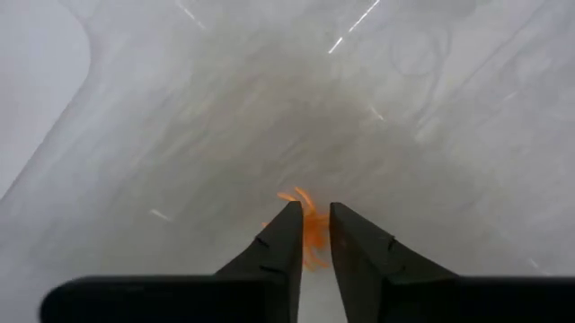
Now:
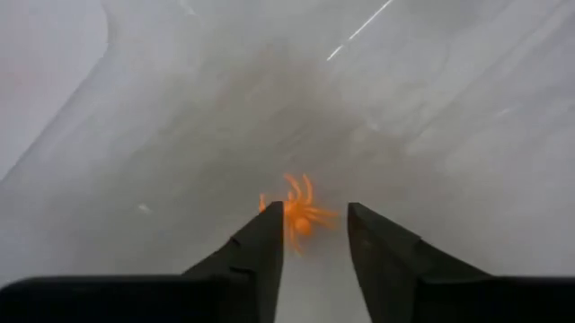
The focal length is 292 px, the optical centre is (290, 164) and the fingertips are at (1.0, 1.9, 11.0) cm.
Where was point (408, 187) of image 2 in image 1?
[418, 191]
